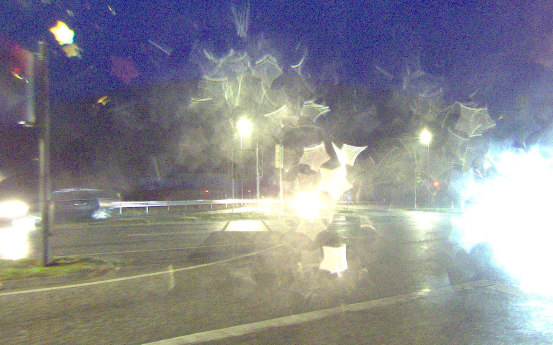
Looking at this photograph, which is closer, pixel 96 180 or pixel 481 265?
pixel 481 265

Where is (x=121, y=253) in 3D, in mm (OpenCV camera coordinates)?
(-3154, 1596, 7915)

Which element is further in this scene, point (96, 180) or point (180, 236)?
point (96, 180)

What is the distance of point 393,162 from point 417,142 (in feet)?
8.90

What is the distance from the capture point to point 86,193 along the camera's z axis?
17.1 meters

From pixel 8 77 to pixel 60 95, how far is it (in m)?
0.74

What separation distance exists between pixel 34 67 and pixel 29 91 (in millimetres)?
378

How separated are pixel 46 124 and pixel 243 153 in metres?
13.7

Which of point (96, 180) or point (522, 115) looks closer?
point (522, 115)

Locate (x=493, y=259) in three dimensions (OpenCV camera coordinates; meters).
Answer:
(4.49, 1.73, 7.86)

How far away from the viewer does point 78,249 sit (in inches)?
323

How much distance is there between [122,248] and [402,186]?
30417 millimetres

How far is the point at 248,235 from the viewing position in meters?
10.7

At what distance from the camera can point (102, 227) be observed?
12.4 m

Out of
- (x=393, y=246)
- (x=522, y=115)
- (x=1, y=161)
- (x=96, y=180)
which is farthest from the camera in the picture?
(x=96, y=180)

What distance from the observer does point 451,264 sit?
290 inches

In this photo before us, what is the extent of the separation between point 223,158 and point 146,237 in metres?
9.82

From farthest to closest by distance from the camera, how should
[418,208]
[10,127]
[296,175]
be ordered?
[296,175], [418,208], [10,127]

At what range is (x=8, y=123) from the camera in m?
6.28

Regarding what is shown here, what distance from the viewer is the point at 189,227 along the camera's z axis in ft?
41.0

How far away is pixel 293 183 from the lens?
63.5 metres

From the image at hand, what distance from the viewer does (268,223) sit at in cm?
1396

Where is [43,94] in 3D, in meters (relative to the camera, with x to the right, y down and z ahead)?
(-3.92, -1.25, 6.68)
